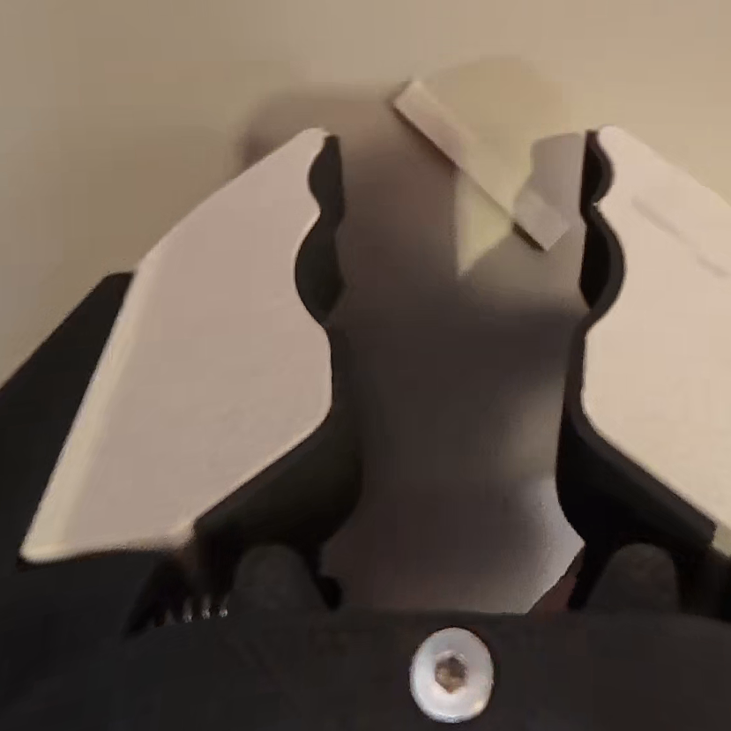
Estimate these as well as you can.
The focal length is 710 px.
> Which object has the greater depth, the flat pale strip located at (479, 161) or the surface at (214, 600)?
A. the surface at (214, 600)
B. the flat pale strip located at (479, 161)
B. the flat pale strip located at (479, 161)
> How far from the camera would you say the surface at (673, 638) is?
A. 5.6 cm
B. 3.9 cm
A. 5.6 cm
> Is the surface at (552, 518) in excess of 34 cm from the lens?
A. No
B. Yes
A. No
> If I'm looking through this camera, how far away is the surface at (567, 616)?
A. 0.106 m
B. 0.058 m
B. 0.058 m
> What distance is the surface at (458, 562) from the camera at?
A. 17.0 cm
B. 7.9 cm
A. 17.0 cm
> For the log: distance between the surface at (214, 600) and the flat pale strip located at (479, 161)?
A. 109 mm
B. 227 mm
A. 109 mm
